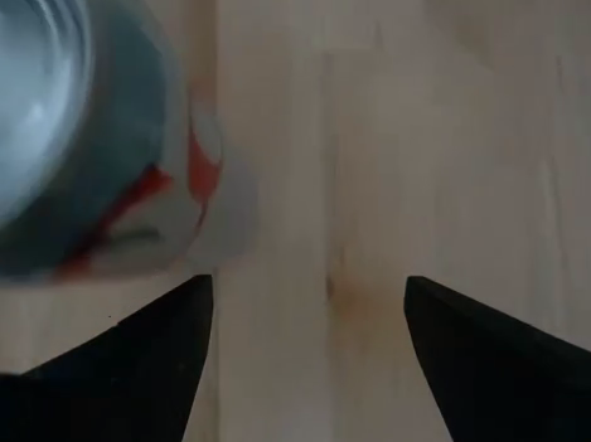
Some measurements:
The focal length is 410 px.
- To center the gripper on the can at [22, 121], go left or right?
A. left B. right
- A. left
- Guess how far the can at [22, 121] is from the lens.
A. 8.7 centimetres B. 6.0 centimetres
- B. 6.0 centimetres
